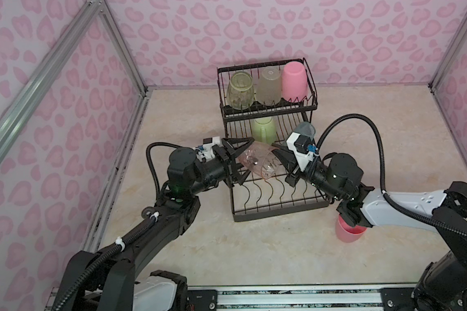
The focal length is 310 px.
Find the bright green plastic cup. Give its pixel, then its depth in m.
(241, 94), 0.847 m
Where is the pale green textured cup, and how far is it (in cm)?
(268, 85), 87.2 cm
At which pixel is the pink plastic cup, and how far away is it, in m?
(294, 83), 0.878 m
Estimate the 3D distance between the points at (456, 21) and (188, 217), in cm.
104.8
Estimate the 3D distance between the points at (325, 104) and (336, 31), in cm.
27.7
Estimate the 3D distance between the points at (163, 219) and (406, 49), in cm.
99.7
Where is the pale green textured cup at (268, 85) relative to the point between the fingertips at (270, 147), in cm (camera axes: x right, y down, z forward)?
-0.7, -16.5, 9.8
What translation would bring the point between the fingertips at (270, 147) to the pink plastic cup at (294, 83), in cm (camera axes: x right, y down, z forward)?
6.8, -17.2, 10.4
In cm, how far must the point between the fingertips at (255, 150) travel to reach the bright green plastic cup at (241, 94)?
16.1
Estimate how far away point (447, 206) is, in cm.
50.3
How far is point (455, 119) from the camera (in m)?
1.154
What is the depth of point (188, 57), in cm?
115.7
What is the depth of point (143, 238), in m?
0.510
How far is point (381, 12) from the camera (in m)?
1.020
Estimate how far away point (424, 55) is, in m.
1.165
